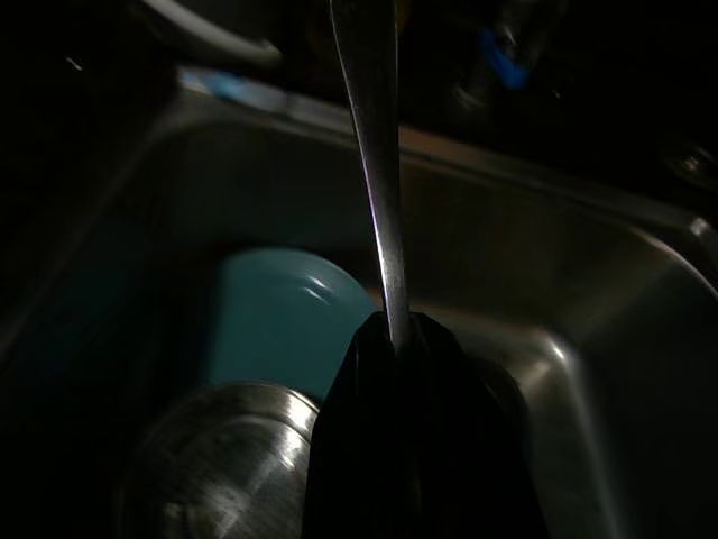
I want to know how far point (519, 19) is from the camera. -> 35.9 cm
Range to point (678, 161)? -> 48.7 cm
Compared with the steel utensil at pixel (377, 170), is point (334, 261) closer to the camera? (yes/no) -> no
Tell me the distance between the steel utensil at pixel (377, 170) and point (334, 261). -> 39.9 cm
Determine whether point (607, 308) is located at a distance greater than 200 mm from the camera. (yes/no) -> yes
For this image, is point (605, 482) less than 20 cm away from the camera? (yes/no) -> no
